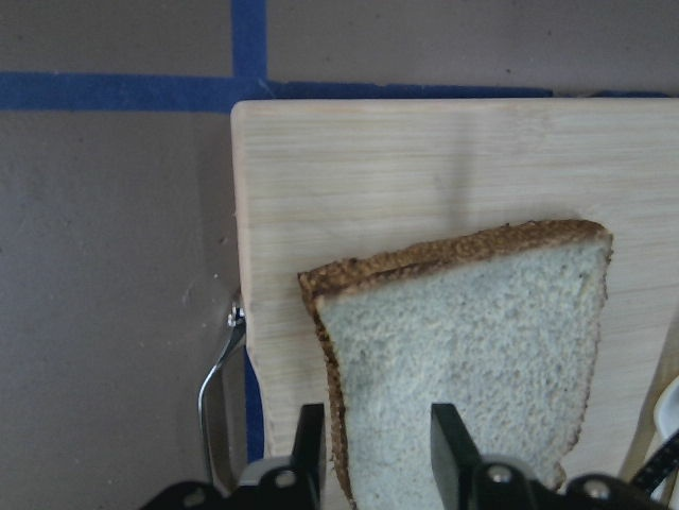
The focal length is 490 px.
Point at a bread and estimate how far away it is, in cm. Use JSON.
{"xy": [480, 321], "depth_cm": 16.7}
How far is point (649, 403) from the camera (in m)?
0.230
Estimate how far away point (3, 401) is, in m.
0.162
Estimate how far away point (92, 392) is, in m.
0.169
